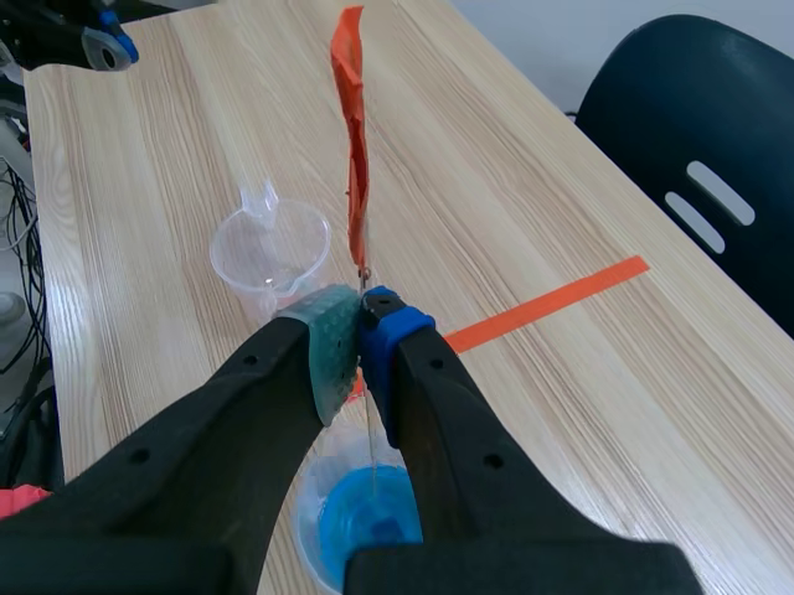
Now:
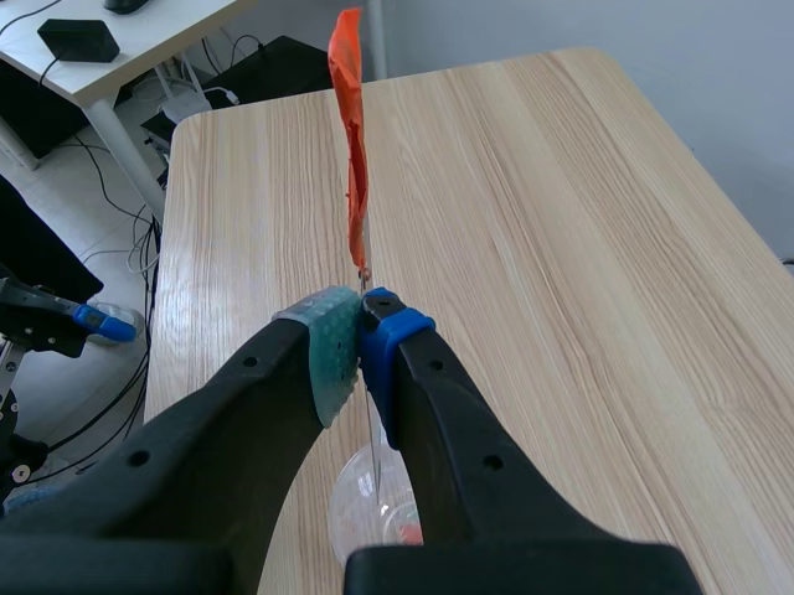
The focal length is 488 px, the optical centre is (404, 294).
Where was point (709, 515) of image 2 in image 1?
[501, 250]
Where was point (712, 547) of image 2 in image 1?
[504, 267]
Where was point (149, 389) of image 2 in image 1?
[45, 255]
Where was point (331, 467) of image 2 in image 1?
[218, 275]
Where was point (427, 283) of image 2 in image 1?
[280, 143]
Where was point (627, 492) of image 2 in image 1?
[445, 248]
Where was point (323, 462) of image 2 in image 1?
[211, 273]
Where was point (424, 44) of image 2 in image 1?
out of view
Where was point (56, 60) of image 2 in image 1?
out of view
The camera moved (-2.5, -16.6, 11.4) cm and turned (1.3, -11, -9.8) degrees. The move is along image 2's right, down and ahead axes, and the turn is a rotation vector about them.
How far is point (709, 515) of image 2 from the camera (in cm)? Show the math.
Match in image 1: (501, 250)
Lens distortion: small
Without the rotation = (501, 250) rotated by (-1.3, 11, 9.8) degrees = (609, 285)
Disparity in y = 285 - 515 = -230 px
Pixels from centre = 285 - 294 = -9 px
Depth = (focal length · move down - pixels from centre · move ahead) / disparity = (488 · (-16.6) - (-9) · 11.4) / (-230) = (-8100.8 - (-102.6)) / (-230) = -7998.2 / (-230) = 34.8 cm
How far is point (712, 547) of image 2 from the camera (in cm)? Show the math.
Match in image 1: (504, 267)
Lens distortion: small
Without the rotation = (504, 267) rotated by (-1.3, 11, 9.8) degrees = (609, 304)
Disparity in y = 304 - 547 = -243 px
Pixels from centre = 304 - 294 = 10 px
Depth = (focal length · move down - pixels from centre · move ahead) / disparity = (488 · (-16.6) - 10 · 11.4) / (-243) = (-8100.8 - 114) / (-243) = -8214.8 / (-243) = 33.8 cm
